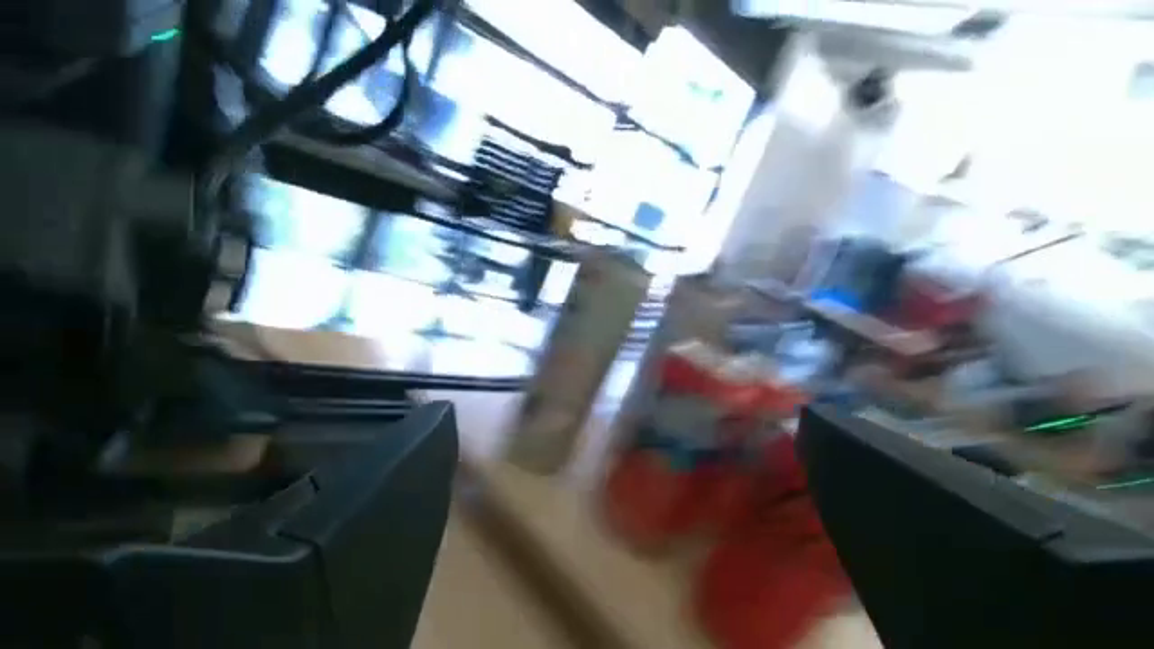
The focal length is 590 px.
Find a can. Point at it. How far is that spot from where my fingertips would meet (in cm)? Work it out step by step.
Where the fingertips would meet: pixel (644, 425), depth ~ 10.9 cm
Can: pixel (610, 282), depth ~ 36.8 cm
Ahead = object depth - fingertip depth = 36.8 - 10.9 = 25.9 cm
Right of the fingertips ~ 0.4 cm
Down from the fingertips ~ -4.6 cm
Distance = sqrt(ahead**2 + right**2 + down**2) = sqrt(25.9**2 + 0.4**2 + (-4.6)**2) = 26.3 cm
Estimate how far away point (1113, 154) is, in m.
3.249
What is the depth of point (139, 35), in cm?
15.2
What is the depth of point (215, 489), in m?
0.319
